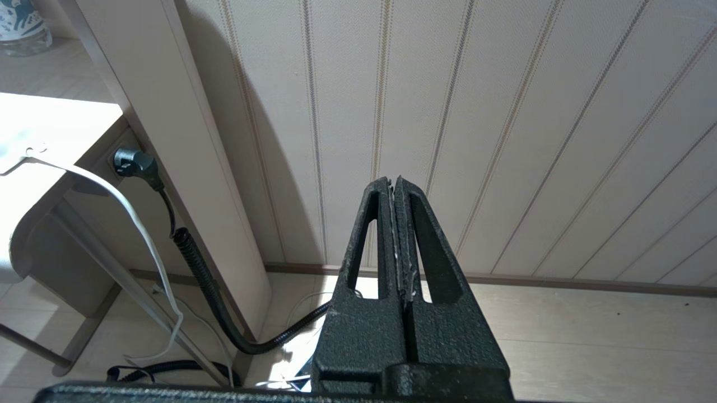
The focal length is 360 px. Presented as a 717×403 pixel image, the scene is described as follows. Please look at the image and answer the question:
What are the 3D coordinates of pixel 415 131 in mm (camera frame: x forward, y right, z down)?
(695, 112, -140)

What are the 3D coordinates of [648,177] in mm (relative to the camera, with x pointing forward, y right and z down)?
(726, 600, -53)

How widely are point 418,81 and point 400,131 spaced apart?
0.114m

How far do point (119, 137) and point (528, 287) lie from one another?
108.8cm

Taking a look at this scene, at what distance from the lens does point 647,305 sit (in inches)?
41.16

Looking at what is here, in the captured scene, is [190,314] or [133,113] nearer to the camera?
[133,113]

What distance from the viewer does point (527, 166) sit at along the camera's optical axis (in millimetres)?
730

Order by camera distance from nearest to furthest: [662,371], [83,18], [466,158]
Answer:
1. [83,18]
2. [466,158]
3. [662,371]

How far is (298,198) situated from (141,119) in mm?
484

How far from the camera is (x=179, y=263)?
3.488ft

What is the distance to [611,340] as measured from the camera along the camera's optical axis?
98.1 centimetres

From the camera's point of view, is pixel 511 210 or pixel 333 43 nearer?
pixel 333 43

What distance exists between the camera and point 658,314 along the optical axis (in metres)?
1.030

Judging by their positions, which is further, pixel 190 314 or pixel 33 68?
pixel 190 314

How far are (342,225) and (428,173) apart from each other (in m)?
0.297

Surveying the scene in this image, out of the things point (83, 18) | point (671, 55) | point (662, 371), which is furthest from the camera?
point (662, 371)

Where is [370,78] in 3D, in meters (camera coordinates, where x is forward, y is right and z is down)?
(0.616, 0.022, -0.214)

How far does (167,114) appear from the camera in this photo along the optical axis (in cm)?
49.7

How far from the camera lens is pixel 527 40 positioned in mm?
536

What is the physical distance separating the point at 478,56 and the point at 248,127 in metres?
0.451

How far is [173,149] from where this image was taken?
0.514 meters

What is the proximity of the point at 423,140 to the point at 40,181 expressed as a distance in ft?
1.897

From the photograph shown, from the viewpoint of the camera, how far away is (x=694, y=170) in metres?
0.706
